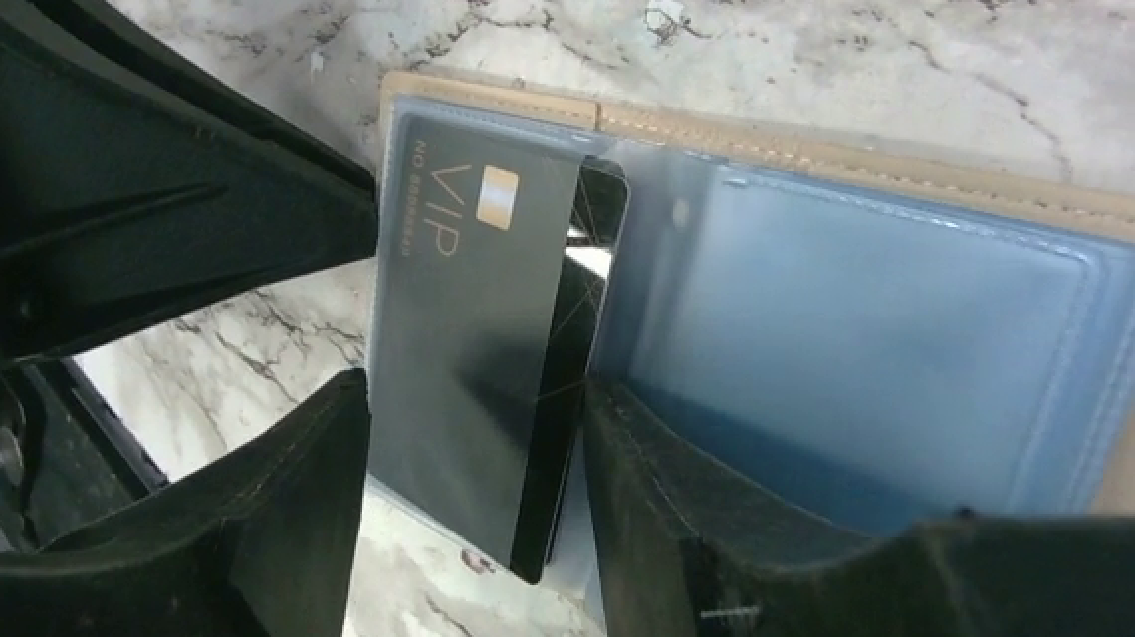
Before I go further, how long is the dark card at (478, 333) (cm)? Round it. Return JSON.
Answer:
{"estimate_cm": 9}
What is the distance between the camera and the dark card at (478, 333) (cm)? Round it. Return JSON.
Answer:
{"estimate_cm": 16}
